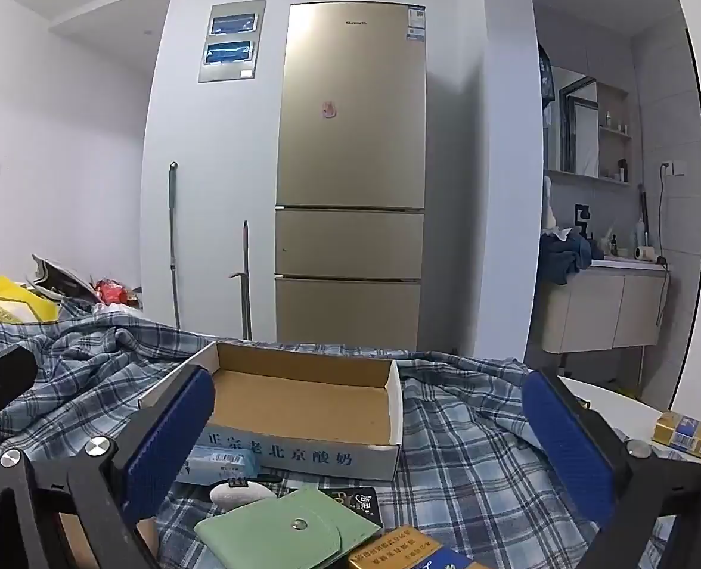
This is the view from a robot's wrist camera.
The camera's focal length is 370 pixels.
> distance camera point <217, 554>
0.16 metres
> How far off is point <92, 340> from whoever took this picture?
0.44 metres
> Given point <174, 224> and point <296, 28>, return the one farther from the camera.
Point <174, 224>
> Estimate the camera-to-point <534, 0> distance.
1.46 metres
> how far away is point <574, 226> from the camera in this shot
1.68 metres
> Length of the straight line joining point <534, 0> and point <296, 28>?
1.51 metres
